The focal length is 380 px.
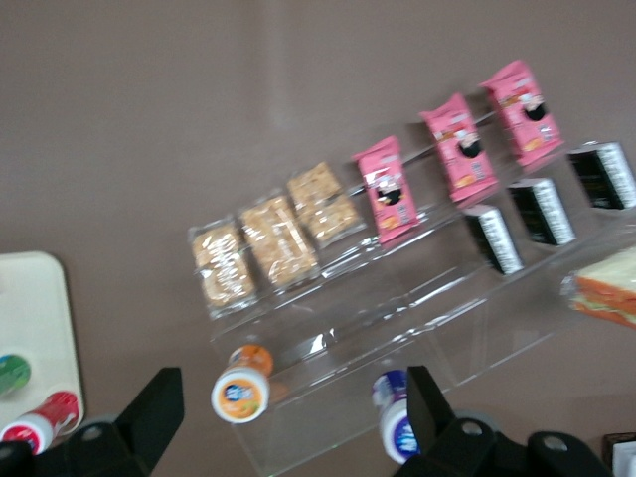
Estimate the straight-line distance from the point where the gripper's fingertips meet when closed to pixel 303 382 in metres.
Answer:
0.433

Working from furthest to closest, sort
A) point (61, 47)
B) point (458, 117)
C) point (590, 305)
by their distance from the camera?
point (61, 47), point (458, 117), point (590, 305)

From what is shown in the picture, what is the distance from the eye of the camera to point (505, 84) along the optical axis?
0.472m

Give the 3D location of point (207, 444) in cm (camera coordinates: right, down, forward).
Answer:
(-17.2, 30.7, 56.7)

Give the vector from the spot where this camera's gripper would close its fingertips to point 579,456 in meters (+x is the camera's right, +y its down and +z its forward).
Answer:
(0.067, -0.005, -0.070)

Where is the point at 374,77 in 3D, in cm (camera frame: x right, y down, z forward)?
(7.1, -22.4, 52.6)

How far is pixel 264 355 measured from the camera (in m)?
0.455

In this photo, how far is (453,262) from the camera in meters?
0.551

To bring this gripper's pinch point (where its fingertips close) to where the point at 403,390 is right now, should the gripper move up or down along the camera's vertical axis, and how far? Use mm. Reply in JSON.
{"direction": "down", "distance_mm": 91}

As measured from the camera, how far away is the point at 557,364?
1.873 ft

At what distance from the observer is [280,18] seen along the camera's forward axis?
0.516m

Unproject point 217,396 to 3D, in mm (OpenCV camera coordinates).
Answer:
(-106, 158, 383)

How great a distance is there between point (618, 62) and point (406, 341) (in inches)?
19.46

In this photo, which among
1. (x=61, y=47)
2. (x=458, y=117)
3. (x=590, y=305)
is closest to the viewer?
(x=590, y=305)

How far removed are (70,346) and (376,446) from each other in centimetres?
47.1

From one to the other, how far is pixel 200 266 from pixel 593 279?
1.437 feet

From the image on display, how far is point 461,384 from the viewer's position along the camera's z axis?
549 mm

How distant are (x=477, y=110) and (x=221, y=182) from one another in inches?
14.65

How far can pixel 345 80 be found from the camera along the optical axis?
52.5 centimetres

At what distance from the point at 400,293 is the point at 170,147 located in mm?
383

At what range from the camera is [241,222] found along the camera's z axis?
51.3 cm

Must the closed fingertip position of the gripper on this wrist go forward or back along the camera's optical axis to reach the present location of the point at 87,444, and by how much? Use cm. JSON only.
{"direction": "back", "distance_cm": 6.3}

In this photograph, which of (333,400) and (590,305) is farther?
(333,400)

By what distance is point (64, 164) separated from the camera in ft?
1.722

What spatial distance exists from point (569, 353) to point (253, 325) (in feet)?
1.553

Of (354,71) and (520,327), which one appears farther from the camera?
(520,327)

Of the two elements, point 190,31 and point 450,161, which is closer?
point 450,161
